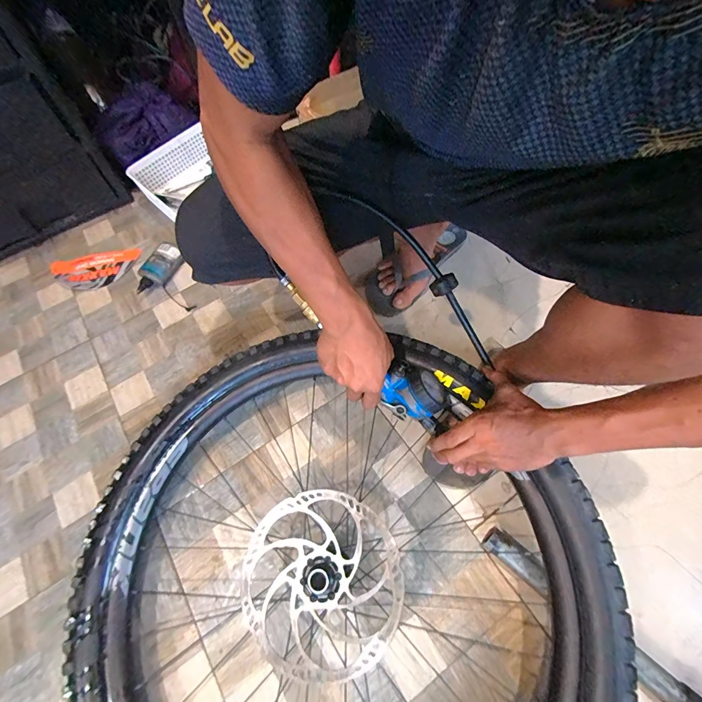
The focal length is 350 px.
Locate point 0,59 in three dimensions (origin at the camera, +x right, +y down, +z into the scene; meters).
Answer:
(-0.770, -0.640, 0.772)

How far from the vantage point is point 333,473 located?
22.83 inches

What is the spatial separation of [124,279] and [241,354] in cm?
42.9

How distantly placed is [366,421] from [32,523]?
1.859ft

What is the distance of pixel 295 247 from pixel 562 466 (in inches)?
16.77

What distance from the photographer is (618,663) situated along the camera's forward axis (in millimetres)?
371

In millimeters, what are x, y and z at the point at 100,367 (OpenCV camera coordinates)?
(-492, 33, 691)

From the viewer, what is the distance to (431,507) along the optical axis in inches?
21.68

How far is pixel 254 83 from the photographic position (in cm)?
26.3

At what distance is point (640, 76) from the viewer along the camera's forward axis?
17.6 cm

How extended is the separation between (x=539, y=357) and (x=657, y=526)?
343 millimetres

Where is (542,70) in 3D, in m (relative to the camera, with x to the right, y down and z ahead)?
(0.106, -0.155, 0.194)

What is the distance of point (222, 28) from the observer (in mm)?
238

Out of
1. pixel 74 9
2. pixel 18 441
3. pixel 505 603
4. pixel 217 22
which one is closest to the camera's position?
pixel 217 22

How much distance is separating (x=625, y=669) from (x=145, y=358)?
0.84 metres

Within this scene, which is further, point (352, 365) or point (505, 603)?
point (505, 603)

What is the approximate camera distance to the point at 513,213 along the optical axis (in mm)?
372

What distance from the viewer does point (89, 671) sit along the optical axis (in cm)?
43.3

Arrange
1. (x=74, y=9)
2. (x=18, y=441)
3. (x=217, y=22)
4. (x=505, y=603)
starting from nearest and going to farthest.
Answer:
(x=217, y=22) → (x=505, y=603) → (x=18, y=441) → (x=74, y=9)

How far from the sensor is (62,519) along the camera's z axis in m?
0.57

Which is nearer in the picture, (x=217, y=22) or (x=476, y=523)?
(x=217, y=22)

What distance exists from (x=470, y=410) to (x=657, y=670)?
1.242ft

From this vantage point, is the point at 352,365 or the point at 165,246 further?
the point at 165,246
